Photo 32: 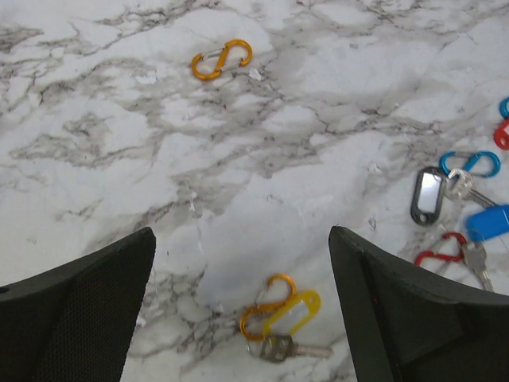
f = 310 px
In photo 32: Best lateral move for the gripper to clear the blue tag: left.
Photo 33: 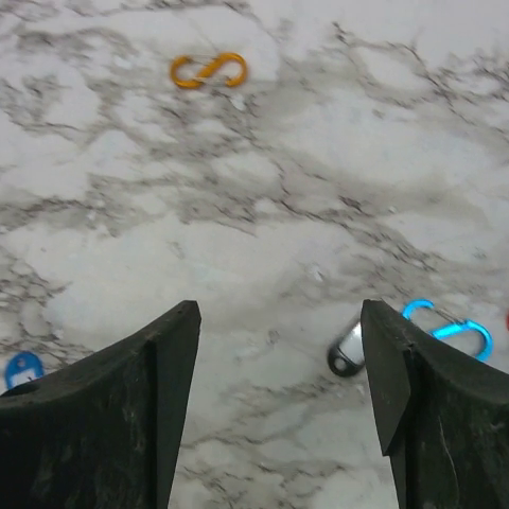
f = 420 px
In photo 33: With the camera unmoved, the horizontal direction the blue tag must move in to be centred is right.
